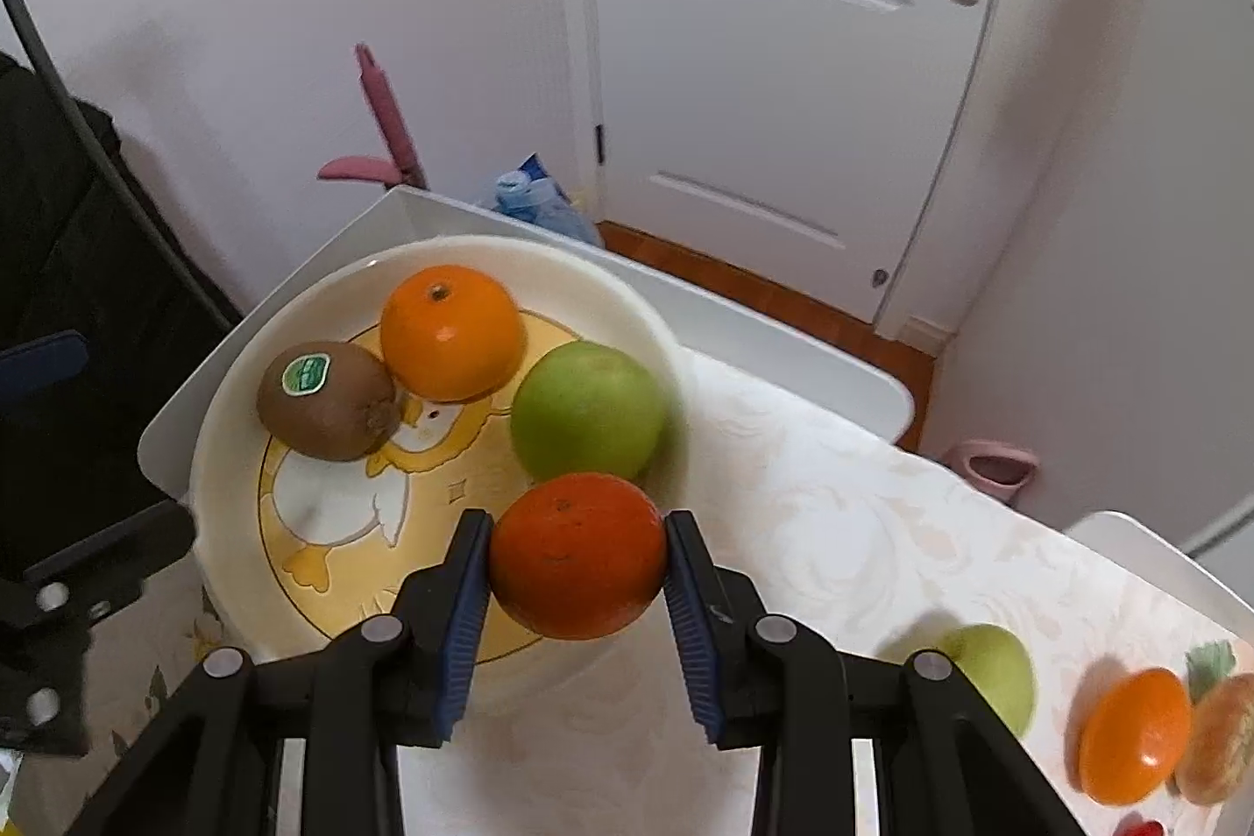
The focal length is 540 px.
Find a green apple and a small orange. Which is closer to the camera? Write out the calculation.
Green apple: at (588, 412), depth: about 16.5 cm
Small orange: at (451, 325), depth: about 19.2 cm
Depths: 16.5 < 19.2
Closer: green apple
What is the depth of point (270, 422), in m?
0.19
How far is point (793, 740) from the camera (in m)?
0.05
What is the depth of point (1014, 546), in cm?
16.5
